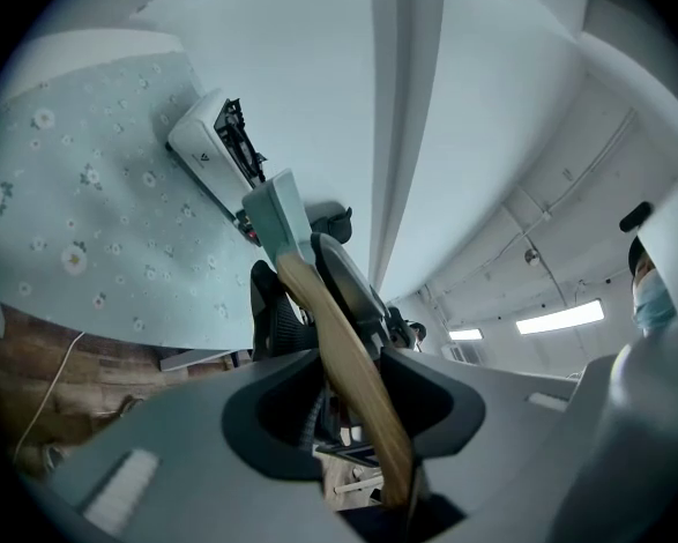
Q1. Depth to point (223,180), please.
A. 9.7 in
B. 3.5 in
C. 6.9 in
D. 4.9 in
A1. A

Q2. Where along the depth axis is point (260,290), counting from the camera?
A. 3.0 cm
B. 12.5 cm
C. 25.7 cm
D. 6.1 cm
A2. B

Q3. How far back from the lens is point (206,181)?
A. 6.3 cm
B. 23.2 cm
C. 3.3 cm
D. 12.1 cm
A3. B

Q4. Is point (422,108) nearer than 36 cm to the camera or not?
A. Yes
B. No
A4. B

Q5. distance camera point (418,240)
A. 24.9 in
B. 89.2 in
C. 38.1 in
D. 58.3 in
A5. D

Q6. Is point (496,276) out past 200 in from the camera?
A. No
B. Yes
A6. A

